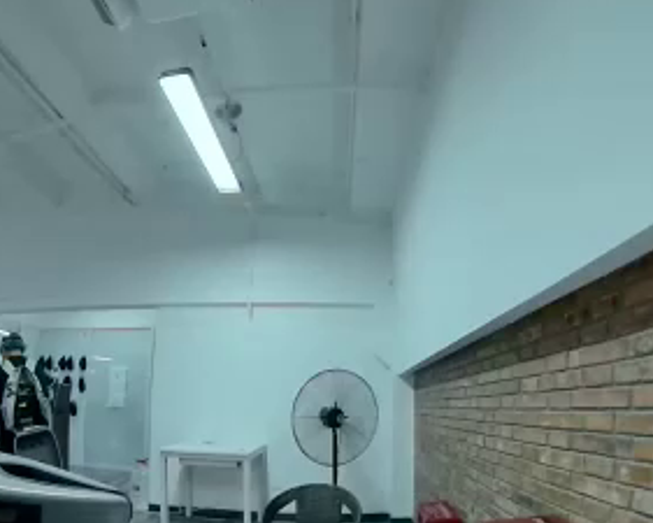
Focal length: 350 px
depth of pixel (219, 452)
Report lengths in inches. 95.5 in
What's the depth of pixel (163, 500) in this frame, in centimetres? 243.4 cm
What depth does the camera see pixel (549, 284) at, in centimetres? 77.0 cm
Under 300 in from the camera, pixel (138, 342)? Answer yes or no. yes
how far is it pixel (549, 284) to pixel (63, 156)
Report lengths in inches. 168.5 in
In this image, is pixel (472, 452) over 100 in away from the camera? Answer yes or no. no
